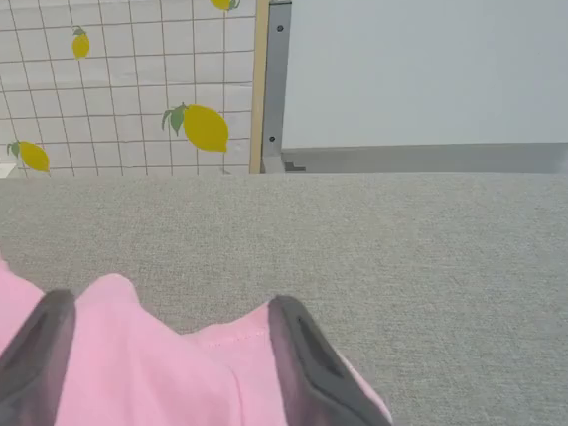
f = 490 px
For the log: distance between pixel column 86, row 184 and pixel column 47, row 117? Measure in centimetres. 55.6 cm
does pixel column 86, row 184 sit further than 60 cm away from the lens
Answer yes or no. no
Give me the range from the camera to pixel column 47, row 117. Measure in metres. 0.843 m
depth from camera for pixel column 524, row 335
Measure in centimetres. 26.1 cm
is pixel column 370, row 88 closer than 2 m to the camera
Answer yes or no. yes
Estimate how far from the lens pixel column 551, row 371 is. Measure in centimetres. 24.1 cm
